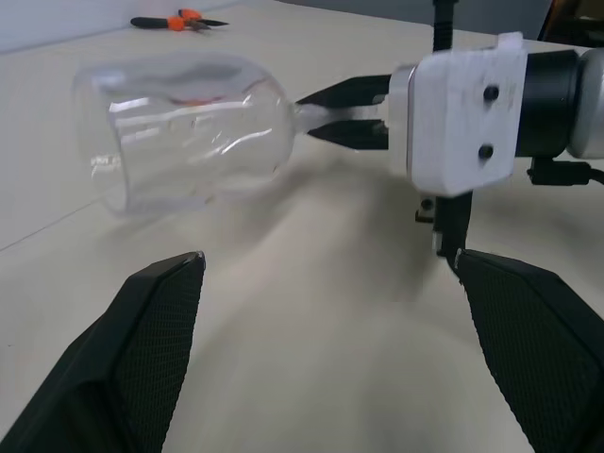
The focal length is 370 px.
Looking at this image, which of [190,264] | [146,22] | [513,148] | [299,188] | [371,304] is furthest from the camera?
[146,22]

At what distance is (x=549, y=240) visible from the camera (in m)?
0.217

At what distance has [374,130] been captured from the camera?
0.199 m

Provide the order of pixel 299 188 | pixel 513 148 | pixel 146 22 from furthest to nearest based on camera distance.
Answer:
1. pixel 146 22
2. pixel 299 188
3. pixel 513 148

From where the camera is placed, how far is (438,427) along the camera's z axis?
0.137 metres

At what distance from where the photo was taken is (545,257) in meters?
0.206

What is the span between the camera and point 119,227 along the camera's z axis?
223mm

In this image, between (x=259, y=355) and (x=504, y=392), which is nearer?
(x=504, y=392)

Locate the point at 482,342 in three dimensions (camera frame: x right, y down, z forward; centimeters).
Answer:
(4.4, 2.8, 9.0)

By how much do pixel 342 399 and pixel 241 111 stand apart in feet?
0.441

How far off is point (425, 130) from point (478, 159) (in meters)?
0.022

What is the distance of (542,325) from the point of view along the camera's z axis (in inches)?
2.69

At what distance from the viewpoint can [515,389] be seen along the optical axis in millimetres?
76

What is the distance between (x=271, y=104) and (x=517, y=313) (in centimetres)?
14.6

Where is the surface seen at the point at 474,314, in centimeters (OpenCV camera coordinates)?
(4.4, 2.2, 9.5)

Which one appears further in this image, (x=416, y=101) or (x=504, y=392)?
(x=416, y=101)

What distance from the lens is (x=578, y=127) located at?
15.4 cm

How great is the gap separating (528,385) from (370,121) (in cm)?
15.6

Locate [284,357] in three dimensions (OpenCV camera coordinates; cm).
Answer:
(-0.7, 5.5, 16.0)

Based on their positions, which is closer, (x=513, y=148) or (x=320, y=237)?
(x=513, y=148)

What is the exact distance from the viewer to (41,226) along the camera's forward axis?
8.73 inches

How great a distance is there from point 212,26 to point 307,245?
1.744 feet

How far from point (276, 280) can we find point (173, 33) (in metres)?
0.529
